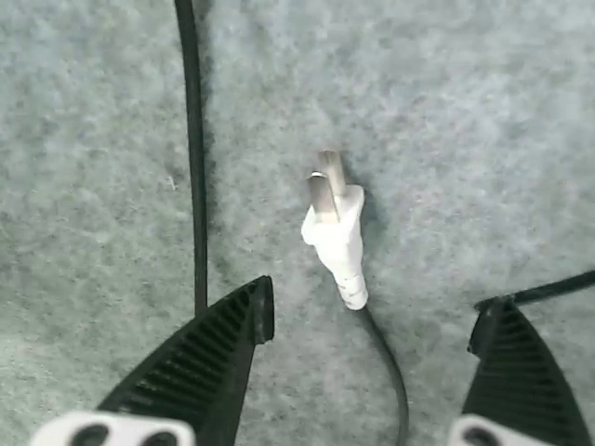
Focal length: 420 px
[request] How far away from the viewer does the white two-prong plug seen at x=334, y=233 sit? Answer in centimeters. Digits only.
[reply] 12.4
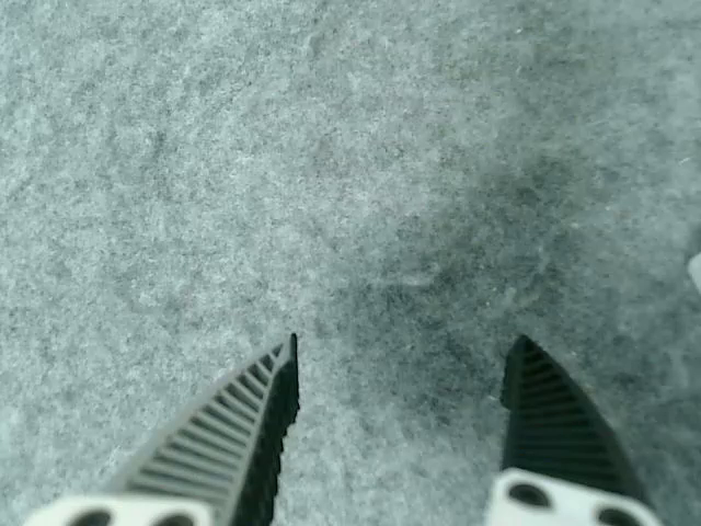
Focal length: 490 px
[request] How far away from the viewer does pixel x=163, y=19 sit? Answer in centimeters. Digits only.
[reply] 18.9
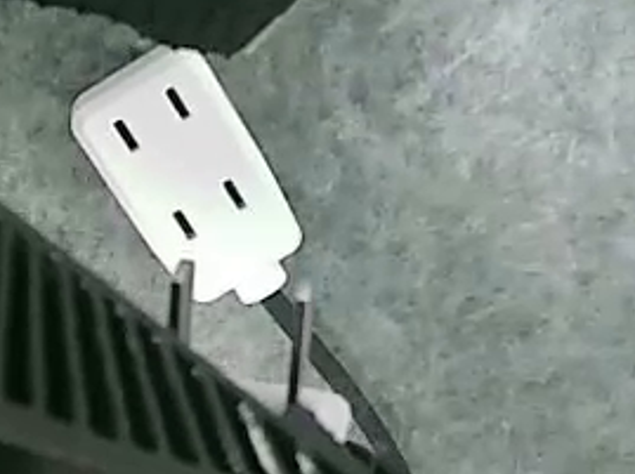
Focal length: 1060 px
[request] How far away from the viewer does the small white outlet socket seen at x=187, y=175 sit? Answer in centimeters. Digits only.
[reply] 22.1
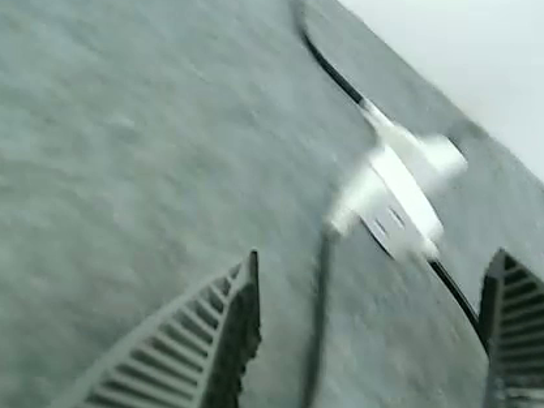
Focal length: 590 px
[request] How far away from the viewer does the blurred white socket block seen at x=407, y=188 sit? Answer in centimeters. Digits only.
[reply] 29.9
